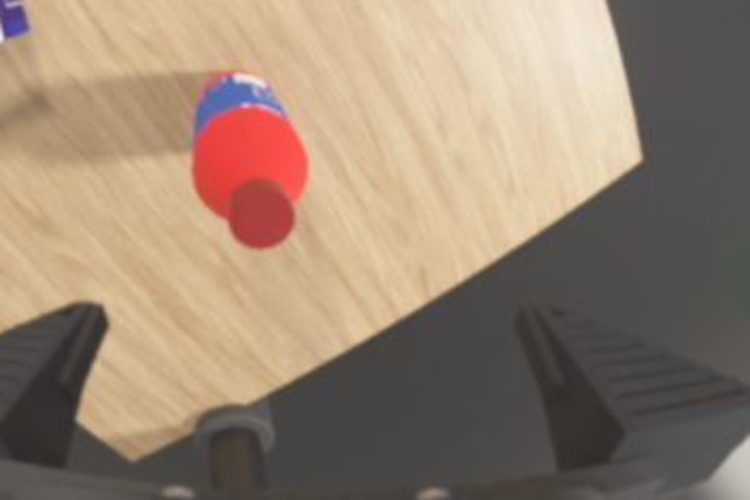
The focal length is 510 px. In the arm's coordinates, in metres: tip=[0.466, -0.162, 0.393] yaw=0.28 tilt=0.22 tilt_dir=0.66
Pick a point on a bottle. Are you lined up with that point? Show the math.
Bottle: at (247, 158)
Where the gripper would land: (234, 67)
Error right in the picture ≈ -0.003 m
Error up in the picture ≈ -0.017 m
Picture right, in the arm's axes = (cos(yaw), sin(yaw)) = (cos(0.28), sin(0.28)) = (0.961, 0.276)
Picture up, in the arm's axes = (-sin(yaw), cos(yaw)) = (-0.276, 0.961)
Move = error right × picture right + error up × picture up = -0.003 × (0.961, 0.276) + (-0.017) × (-0.276, 0.961) = (0.002, -0.017) m
Goal = tip + move = (0.466, -0.162) + (0.002, -0.017) = (0.468, -0.179) m
Length of the move = √(0.002² + (-0.017)²) = 0.017 m
Lined up (within 0.02 m)? 0.017 < 0.02, so yes
